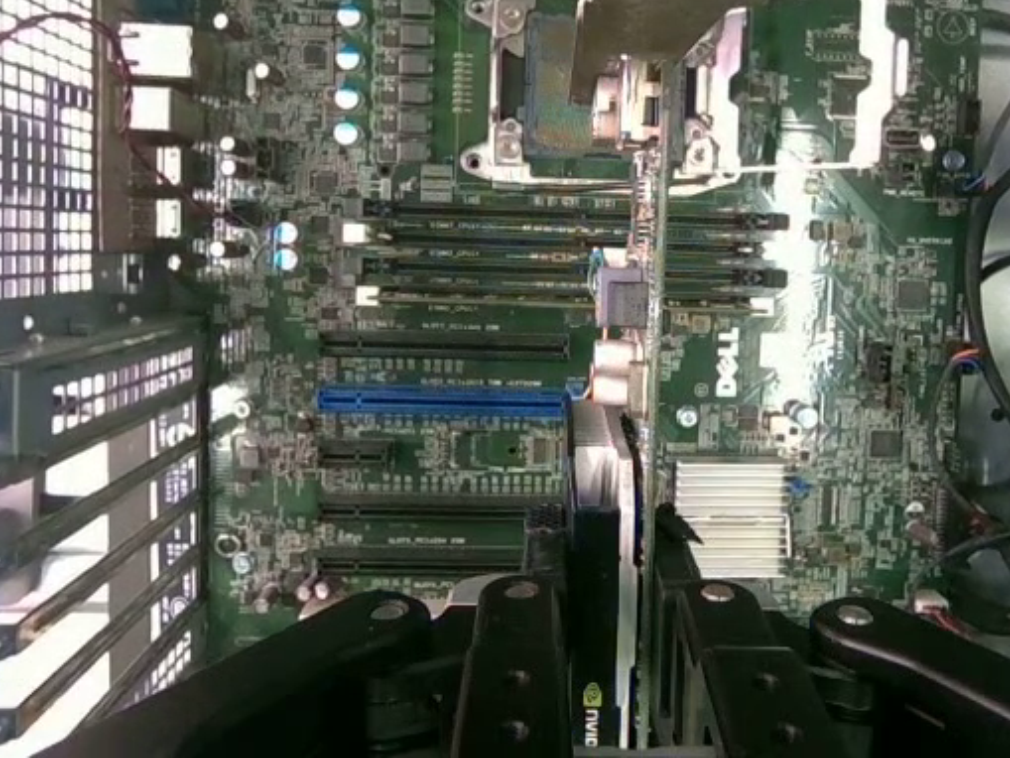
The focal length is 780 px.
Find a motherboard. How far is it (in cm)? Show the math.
Position in the image: (427, 276)
Edges: (216, 239), (968, 188)
Size in pixels = √((968 - 216)² + (239 - 188)²) = 754 px
Actual size ≈ 27.8 cm
Depth = focal length · actual size / size in pixels = 780 · 27.8 / 754 = 28.8 cm
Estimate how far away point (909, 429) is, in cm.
30.1
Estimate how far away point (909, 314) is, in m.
0.298
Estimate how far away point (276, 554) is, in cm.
29.1
